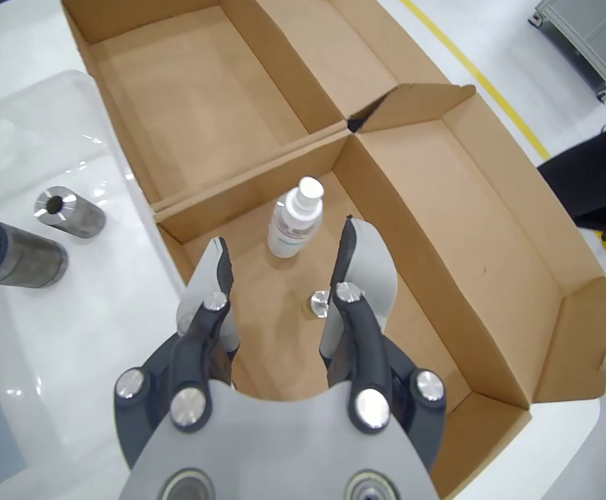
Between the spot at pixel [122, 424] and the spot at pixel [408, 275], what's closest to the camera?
the spot at pixel [122, 424]
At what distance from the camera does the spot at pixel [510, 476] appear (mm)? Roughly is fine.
275mm
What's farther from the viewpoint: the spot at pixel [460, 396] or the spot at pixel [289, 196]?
the spot at pixel [460, 396]
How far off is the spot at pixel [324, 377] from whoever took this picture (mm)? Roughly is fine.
257mm
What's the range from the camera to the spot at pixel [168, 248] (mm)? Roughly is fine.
183mm
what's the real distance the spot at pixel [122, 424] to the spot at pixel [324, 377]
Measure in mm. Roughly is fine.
226mm
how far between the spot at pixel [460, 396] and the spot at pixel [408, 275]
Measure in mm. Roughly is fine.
147mm
